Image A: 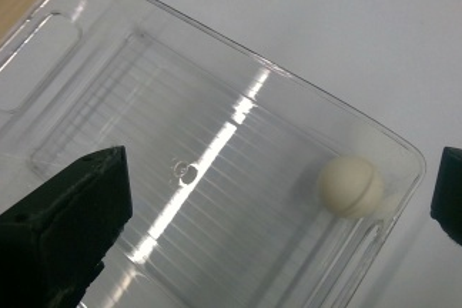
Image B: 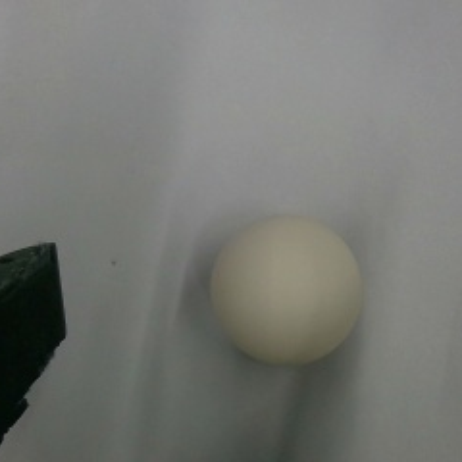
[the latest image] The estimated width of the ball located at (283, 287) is 40 millimetres.
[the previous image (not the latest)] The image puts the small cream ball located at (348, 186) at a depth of 181 millimetres.
